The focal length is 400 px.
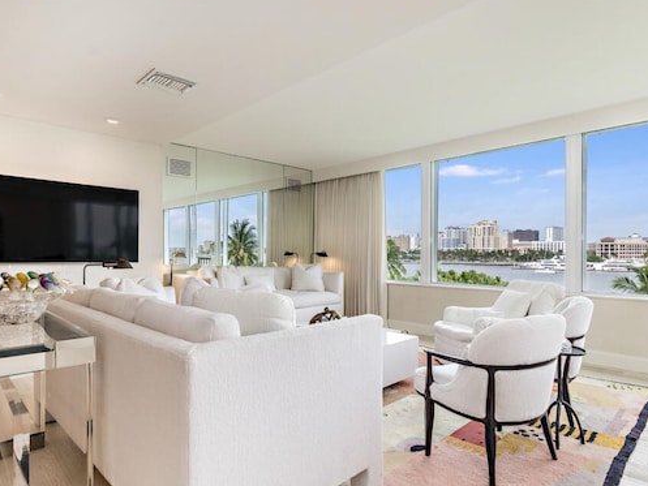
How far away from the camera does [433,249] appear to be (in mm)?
5712

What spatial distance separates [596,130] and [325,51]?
313cm

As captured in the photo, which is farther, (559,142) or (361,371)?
(559,142)

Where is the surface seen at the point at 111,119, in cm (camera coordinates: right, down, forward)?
(-221, -129, 432)

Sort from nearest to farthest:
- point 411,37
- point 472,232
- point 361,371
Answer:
point 361,371, point 411,37, point 472,232

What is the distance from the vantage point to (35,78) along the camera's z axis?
11.0 feet

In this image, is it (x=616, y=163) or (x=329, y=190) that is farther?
(x=329, y=190)

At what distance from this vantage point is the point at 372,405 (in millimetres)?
1809

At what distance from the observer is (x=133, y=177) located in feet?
16.9

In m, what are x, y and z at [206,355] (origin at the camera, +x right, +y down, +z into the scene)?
(-0.36, 0.35, 1.27)

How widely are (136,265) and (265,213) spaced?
7.43 feet

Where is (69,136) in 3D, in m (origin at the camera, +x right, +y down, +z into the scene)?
(-2.83, -1.20, 4.66)

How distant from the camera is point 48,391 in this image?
8.23 ft

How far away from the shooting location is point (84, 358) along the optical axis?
1676 millimetres

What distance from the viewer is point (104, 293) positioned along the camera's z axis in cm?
217

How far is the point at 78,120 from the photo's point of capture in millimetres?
4377

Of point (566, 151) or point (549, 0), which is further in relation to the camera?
point (566, 151)

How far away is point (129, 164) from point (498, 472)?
5.00 meters

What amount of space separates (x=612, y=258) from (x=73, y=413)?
4.75 meters

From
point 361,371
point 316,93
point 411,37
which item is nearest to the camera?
point 361,371

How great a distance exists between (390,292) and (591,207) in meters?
2.89

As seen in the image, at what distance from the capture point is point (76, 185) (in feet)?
15.2

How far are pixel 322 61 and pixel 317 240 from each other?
4.58 meters
